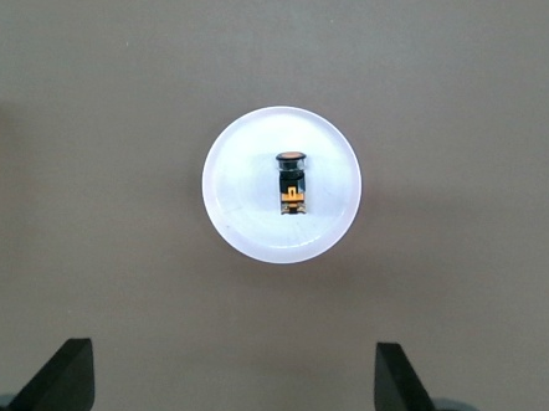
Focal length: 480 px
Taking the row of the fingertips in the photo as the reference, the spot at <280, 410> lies below it.
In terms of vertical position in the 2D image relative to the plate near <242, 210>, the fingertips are further down.
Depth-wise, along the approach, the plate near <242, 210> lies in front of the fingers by 420 mm.
